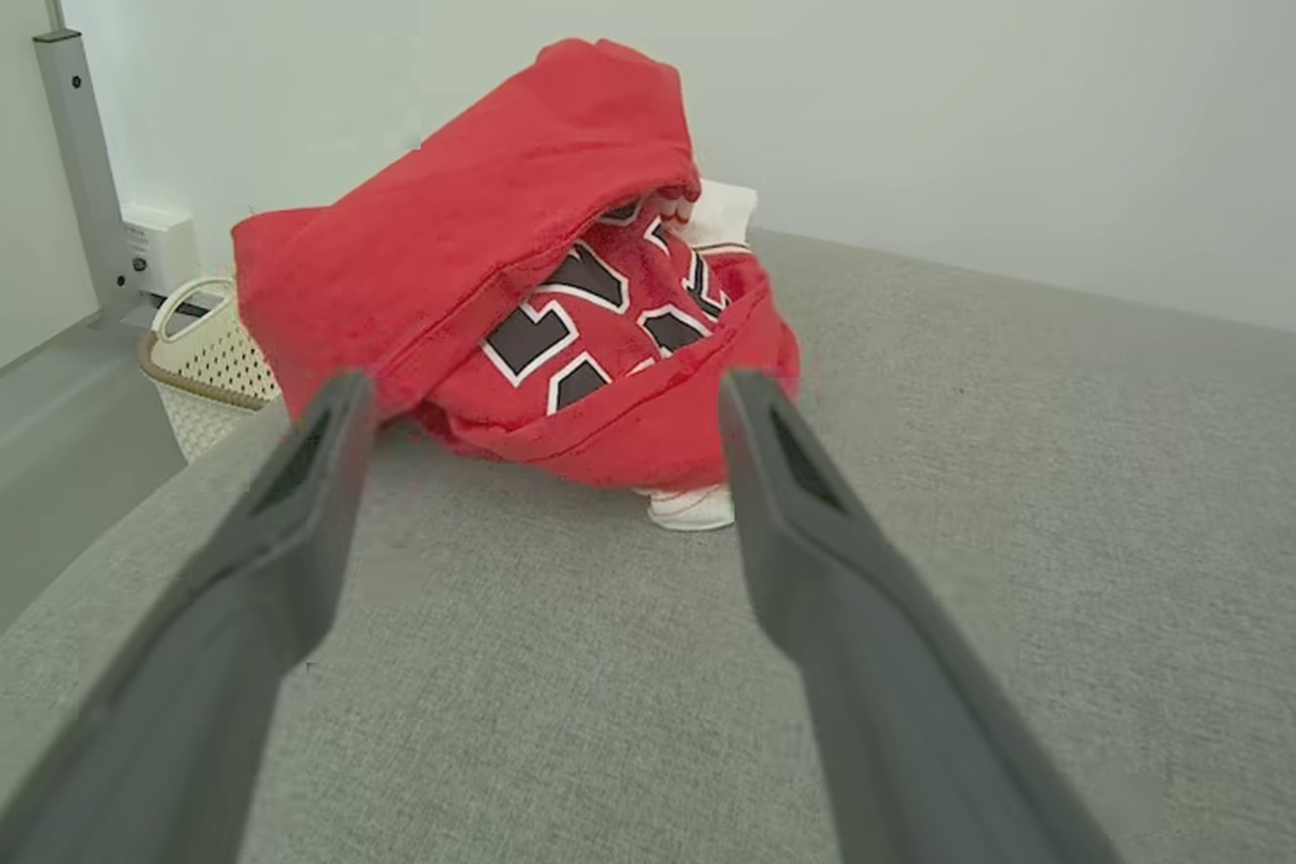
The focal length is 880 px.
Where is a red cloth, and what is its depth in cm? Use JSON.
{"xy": [387, 278], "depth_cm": 27.9}
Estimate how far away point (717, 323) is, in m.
0.31
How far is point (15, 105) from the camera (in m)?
0.81
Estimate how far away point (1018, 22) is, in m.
0.57
